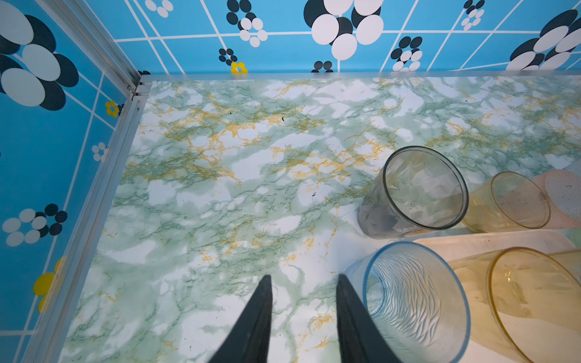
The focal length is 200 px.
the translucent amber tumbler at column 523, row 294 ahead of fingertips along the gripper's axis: 60 mm
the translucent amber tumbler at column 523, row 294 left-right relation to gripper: right
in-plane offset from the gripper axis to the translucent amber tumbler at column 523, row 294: right by 214 mm, down by 103 mm
